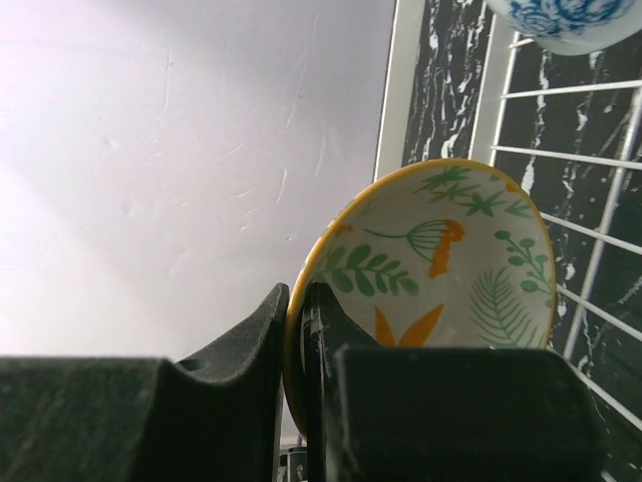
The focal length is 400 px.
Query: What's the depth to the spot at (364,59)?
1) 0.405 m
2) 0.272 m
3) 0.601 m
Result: 3
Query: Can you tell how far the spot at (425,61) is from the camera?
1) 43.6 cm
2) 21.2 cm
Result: 1
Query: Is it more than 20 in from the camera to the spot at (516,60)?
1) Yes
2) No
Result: 2
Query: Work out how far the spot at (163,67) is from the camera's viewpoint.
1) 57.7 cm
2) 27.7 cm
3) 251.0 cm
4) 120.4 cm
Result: 1
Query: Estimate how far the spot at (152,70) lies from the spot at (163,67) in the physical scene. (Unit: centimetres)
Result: 1.6 cm
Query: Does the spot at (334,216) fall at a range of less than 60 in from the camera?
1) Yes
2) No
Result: 1
